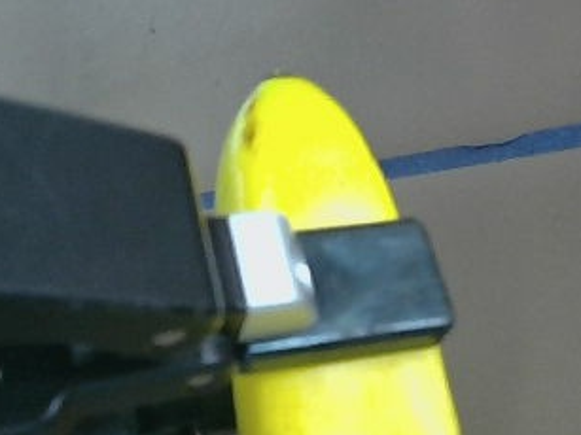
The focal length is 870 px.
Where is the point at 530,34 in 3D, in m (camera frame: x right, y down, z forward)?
(0.099, -0.075, 0.364)

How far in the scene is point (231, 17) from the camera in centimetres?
48.5

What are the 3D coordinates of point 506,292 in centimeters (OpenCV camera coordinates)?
(8.8, 3.0, 35.4)

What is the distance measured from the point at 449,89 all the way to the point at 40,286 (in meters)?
0.314

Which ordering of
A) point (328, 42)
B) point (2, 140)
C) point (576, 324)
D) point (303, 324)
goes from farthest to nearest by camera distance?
point (328, 42)
point (576, 324)
point (303, 324)
point (2, 140)

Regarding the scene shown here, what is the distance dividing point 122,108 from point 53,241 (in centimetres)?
45.5

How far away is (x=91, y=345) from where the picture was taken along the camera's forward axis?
106 mm

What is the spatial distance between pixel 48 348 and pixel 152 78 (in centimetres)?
42.4

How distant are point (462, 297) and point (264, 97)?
239 mm

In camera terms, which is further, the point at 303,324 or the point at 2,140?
the point at 303,324

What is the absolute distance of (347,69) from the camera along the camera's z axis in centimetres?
42.6

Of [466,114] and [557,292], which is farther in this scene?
[466,114]

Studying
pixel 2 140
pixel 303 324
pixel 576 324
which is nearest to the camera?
pixel 2 140

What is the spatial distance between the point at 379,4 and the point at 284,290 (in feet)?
1.062

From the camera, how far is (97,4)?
1.875 ft

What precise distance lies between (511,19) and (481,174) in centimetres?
6.6

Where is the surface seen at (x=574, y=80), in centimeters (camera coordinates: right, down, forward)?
(11.2, -5.4, 34.8)

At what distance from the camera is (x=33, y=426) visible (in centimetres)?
11.8

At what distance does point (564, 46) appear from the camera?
35.3 cm

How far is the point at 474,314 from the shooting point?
36.3cm

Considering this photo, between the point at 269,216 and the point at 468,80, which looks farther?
the point at 468,80

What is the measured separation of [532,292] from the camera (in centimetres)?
34.7

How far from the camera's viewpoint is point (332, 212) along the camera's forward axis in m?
0.133
